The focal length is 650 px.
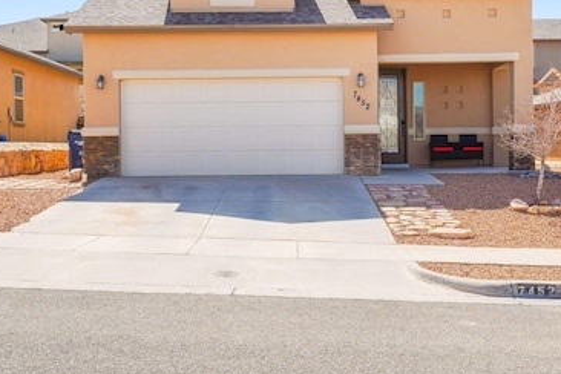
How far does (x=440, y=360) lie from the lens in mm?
5215

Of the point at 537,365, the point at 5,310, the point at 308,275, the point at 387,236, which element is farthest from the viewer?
the point at 387,236

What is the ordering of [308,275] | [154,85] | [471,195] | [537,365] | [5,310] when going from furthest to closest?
1. [154,85]
2. [471,195]
3. [308,275]
4. [5,310]
5. [537,365]

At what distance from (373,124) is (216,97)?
3.91 meters

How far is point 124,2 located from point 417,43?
26.4 ft

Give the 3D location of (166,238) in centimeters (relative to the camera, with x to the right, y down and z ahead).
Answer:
(-179, 80, 1050)

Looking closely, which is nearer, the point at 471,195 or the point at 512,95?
the point at 471,195

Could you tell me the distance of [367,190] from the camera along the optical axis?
46.4 feet

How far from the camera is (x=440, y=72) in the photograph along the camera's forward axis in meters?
19.4

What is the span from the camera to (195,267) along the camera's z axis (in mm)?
8637

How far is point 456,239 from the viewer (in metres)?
10.3

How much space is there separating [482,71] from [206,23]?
8.81 metres

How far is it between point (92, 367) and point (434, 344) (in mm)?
2794

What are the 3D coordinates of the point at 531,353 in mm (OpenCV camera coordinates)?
(2099, 1390, 5416)

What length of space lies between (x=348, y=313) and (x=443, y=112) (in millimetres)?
14156

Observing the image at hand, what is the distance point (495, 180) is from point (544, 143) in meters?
3.28

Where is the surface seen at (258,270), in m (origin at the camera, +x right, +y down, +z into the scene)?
(-0.28, 1.07, 8.47)

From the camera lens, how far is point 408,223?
11.4 m

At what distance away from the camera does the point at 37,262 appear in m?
8.74

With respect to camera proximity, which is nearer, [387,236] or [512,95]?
[387,236]

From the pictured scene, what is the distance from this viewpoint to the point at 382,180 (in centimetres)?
1548

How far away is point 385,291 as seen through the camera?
7.53 m

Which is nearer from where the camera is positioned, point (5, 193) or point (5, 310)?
point (5, 310)
